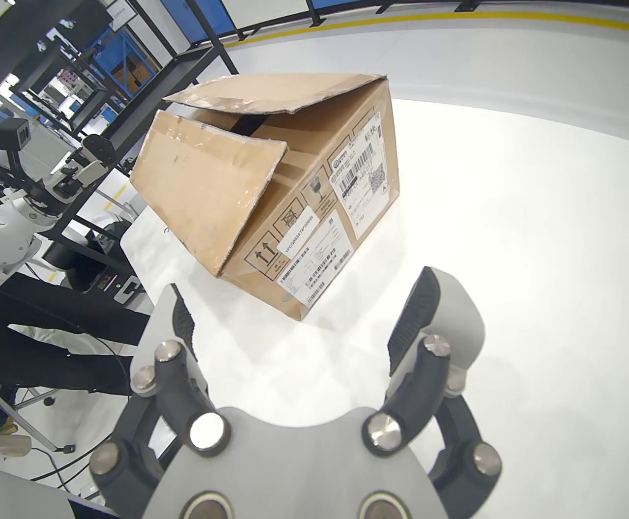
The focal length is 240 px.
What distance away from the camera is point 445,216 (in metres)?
0.299

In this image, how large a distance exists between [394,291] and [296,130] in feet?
0.698

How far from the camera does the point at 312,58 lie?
78.68 inches

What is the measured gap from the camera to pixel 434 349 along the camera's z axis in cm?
7.2

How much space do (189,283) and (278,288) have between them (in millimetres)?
276

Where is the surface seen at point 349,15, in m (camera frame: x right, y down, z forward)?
(0.398, -2.322, 2.056)

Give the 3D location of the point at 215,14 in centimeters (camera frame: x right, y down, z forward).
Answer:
(-110.7, -299.3, 261.7)

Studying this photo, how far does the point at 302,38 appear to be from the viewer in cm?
226.8

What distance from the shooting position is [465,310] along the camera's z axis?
0.078 meters

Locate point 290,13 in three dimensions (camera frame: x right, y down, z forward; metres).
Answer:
(-0.176, -2.566, 2.260)

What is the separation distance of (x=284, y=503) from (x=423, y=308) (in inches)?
2.64

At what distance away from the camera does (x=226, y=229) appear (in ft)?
0.649

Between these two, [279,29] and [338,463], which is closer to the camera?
[338,463]

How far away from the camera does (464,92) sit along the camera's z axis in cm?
119.3

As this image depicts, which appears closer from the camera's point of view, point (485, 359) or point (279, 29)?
point (485, 359)

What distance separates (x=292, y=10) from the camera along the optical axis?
2.219 metres

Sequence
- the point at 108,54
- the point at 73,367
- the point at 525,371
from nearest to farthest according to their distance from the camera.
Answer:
the point at 525,371
the point at 73,367
the point at 108,54

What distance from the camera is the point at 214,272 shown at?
192mm

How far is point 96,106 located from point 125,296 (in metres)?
1.096

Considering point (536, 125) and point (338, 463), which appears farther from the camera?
point (536, 125)

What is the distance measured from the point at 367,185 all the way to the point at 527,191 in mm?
197

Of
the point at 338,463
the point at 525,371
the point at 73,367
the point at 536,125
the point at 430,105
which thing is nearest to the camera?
the point at 338,463

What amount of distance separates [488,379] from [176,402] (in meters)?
0.271
